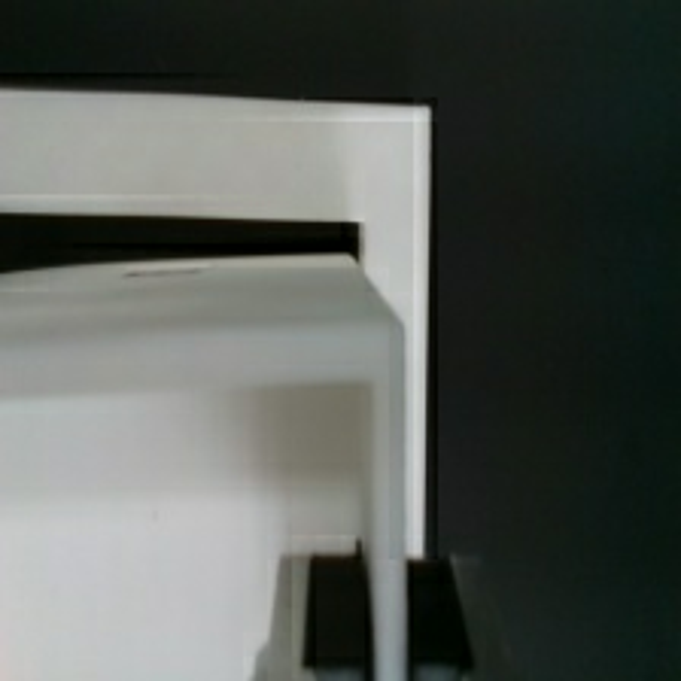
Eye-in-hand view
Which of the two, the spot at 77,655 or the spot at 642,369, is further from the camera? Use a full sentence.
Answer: Of the spot at 77,655 and the spot at 642,369, the more remote from the camera is the spot at 642,369.
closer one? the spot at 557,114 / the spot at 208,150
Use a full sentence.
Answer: Of the spot at 557,114 and the spot at 208,150, the lower depth value goes to the spot at 208,150.
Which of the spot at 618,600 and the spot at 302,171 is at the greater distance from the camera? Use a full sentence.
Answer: Depth comparison of the spot at 618,600 and the spot at 302,171: the farther is the spot at 618,600.
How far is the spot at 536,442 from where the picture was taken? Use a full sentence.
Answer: From the look of it, the spot at 536,442 is 18.6 cm from the camera.
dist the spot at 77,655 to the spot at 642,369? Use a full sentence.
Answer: Taking depth into account, the spot at 77,655 and the spot at 642,369 are 20.3 cm apart.
